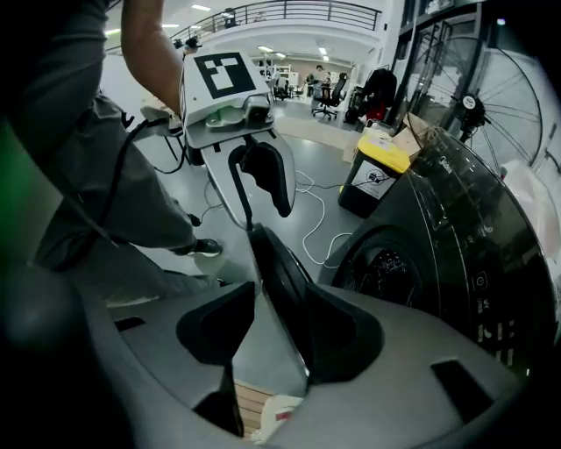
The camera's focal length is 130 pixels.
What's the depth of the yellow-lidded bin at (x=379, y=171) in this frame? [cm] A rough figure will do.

70 centimetres

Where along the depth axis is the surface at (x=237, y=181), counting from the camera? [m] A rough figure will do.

0.12 metres

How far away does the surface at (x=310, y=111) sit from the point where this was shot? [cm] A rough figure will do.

286 centimetres

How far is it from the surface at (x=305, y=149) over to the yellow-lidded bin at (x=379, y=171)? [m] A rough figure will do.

1.15 metres

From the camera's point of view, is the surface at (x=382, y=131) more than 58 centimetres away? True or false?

true

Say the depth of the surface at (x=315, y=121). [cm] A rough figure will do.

236 centimetres

